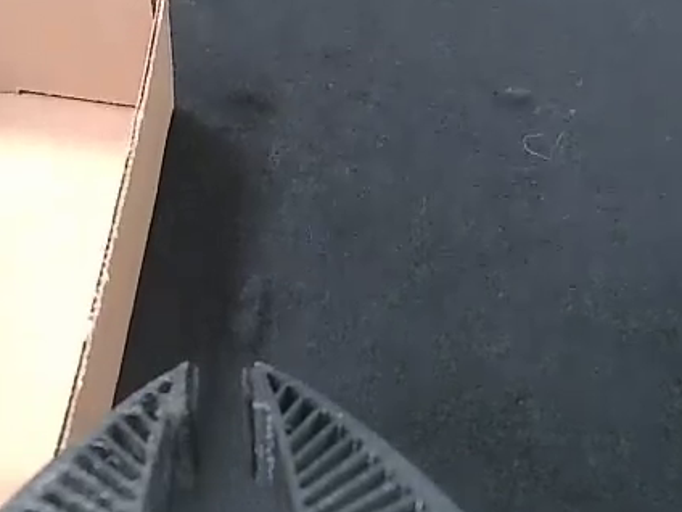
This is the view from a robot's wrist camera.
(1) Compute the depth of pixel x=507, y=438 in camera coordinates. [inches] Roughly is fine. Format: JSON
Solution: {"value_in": 8}
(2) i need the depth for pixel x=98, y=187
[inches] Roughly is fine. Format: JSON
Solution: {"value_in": 9}
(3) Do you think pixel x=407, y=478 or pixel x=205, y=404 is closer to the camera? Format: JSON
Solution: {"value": "pixel x=407, y=478"}
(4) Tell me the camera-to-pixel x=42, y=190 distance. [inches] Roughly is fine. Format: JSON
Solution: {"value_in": 9}
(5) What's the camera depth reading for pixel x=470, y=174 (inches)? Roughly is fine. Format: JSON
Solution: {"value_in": 10}
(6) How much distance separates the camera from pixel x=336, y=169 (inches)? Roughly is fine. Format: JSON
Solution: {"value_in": 9}
